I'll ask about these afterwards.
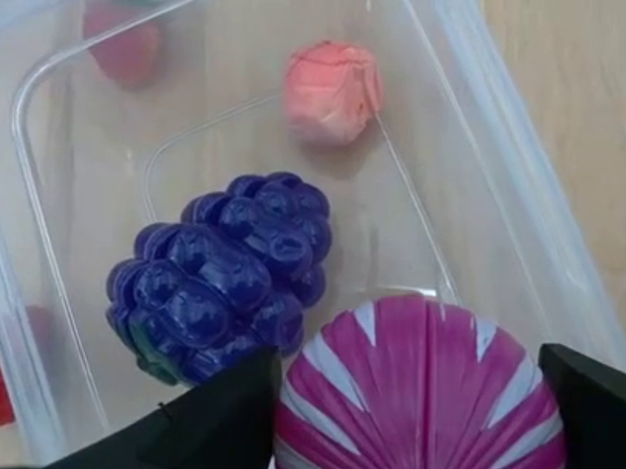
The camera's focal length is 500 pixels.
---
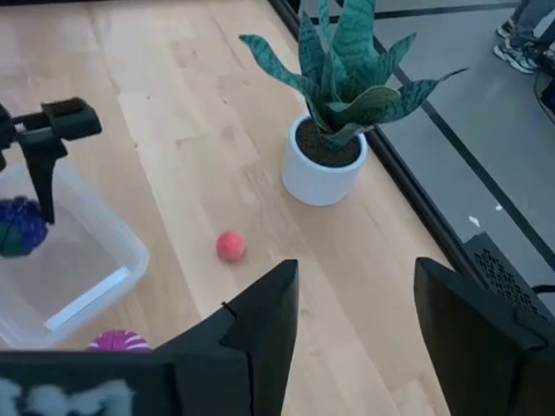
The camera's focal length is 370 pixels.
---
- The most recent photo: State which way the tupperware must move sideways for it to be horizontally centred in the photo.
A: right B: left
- A
